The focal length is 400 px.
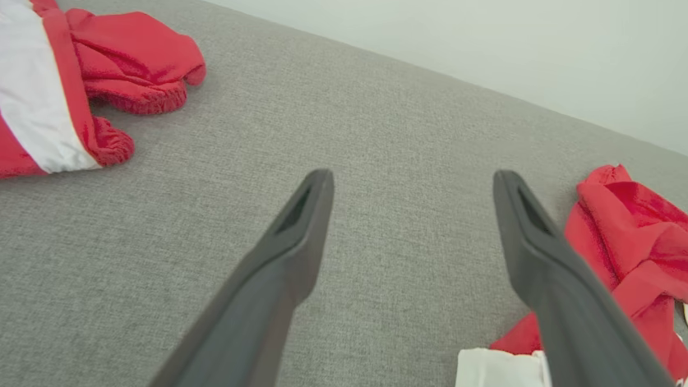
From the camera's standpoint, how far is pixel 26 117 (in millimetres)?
222

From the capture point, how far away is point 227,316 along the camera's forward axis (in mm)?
68

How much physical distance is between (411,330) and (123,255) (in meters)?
0.155

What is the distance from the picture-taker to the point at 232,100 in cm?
31.3

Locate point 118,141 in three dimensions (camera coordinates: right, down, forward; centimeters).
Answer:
(-12.4, -2.9, 23.8)

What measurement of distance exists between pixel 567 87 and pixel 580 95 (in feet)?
0.105

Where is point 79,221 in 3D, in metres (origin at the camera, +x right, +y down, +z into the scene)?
(-0.135, 0.014, 0.224)

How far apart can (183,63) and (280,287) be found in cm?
25.3

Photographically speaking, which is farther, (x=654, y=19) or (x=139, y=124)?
(x=654, y=19)

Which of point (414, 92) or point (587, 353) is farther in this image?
point (414, 92)

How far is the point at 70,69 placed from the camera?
0.236m

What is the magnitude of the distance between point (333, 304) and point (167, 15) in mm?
330

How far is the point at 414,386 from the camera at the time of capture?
0.691ft

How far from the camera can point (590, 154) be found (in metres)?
0.421

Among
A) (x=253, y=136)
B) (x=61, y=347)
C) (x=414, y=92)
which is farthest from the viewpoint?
(x=414, y=92)

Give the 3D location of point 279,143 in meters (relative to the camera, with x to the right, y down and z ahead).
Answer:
(-0.045, -0.036, 0.294)

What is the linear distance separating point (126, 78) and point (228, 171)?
0.083 metres

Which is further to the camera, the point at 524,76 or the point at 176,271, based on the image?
the point at 524,76

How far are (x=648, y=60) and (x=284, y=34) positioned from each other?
576 millimetres

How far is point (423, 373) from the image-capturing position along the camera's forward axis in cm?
21.5

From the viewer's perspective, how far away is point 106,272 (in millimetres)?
211

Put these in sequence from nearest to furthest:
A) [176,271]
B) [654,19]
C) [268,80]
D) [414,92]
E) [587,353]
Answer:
[587,353] < [176,271] < [268,80] < [414,92] < [654,19]

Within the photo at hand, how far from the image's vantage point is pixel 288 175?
275mm
